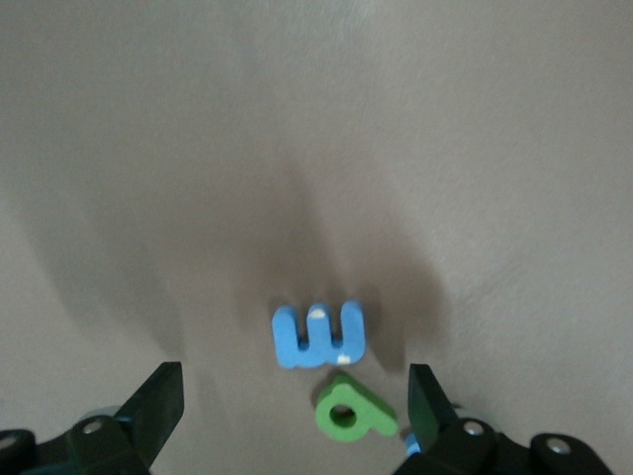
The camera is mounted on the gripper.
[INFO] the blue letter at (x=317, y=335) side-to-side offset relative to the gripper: Right: 1.0 cm.
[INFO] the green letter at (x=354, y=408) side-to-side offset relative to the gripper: Right: 2.5 cm.
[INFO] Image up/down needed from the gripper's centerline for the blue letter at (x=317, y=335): Up.
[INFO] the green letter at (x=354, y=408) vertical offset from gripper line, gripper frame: Down: 0.6 cm.
